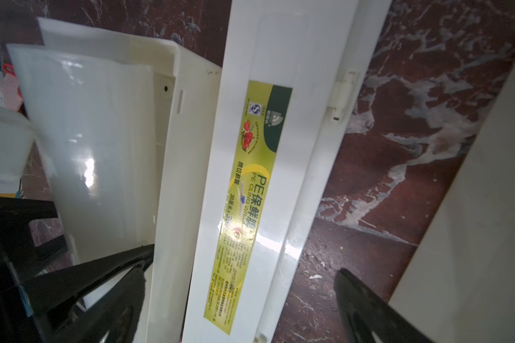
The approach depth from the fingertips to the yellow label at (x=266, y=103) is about 70 millimetres.
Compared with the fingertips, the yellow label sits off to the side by 18 millimetres right.
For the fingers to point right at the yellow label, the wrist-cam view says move up.
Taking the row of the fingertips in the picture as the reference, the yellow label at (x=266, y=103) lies above it.
